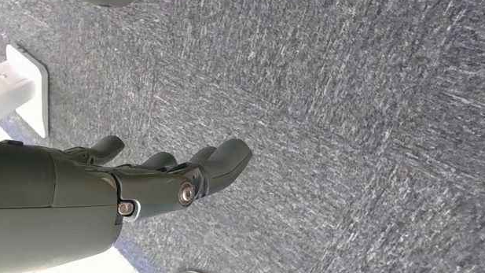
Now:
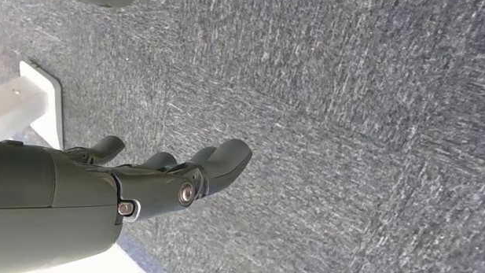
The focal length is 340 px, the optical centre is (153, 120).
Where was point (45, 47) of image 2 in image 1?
[32, 32]
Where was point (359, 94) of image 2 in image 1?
[339, 97]
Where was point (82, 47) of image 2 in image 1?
[70, 34]
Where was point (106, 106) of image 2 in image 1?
[93, 95]
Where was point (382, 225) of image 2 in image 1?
[353, 222]
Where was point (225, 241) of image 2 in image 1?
[205, 232]
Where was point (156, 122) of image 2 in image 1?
[143, 113]
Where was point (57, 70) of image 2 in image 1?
[45, 56]
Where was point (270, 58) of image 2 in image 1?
[256, 57]
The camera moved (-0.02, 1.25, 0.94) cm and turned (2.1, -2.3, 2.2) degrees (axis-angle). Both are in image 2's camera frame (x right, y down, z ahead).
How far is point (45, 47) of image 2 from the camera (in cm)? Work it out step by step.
In image 1: (32, 32)
Lens distortion: small
Without the rotation = (32, 32) rotated by (-2.1, 2.3, -2.2) degrees = (45, 51)
Parallax in y = 51 - 47 = 4 px, too small to triangulate
Depth ≈ 133.2 cm
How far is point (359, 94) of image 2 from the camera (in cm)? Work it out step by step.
In image 1: (339, 97)
Lens distortion: small
Without the rotation = (339, 97) rotated by (-2.1, 2.3, -2.2) degrees = (356, 102)
Parallax in y = 102 - 94 = 8 px, too small to triangulate
Depth ≈ 56.9 cm
